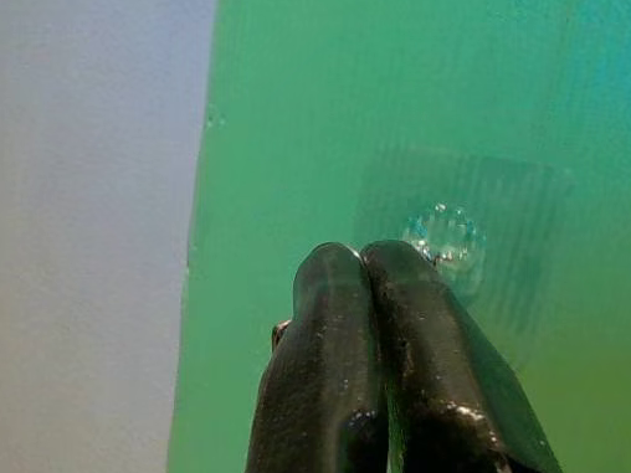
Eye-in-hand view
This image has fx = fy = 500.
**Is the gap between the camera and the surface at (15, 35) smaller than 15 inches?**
Yes.

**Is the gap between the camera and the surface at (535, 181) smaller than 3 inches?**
No.

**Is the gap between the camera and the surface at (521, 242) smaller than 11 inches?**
Yes.

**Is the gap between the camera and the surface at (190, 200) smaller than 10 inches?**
Yes.

